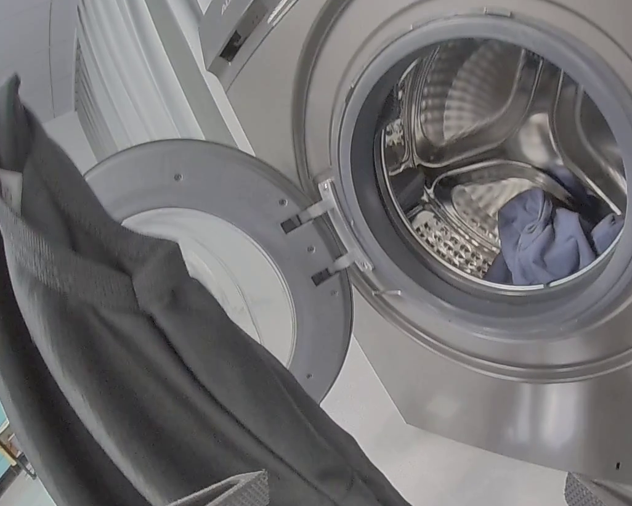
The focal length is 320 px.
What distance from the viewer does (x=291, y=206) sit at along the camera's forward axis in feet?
1.312

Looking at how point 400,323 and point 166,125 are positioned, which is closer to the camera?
point 400,323

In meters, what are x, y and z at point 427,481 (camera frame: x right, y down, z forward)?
(0.184, 0.414, 0.462)

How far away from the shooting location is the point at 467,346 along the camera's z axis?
36.1 centimetres

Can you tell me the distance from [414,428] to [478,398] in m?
0.278

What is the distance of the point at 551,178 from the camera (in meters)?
0.421

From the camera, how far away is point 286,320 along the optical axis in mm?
426

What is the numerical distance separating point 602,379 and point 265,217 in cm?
42.4

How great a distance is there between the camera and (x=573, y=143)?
0.375 m

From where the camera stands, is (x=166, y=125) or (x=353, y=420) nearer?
(x=353, y=420)

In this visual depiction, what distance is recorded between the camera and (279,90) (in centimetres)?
38.4

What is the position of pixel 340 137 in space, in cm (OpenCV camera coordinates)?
(2.3, -12.8, 35.5)

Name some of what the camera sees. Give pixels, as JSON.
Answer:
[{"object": "garment", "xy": [225, 470]}]

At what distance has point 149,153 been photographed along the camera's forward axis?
38.0 centimetres

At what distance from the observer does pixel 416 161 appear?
24.80 inches

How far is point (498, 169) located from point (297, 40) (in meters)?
0.385

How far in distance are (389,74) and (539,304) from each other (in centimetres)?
29.2

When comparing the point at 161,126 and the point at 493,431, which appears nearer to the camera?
the point at 493,431
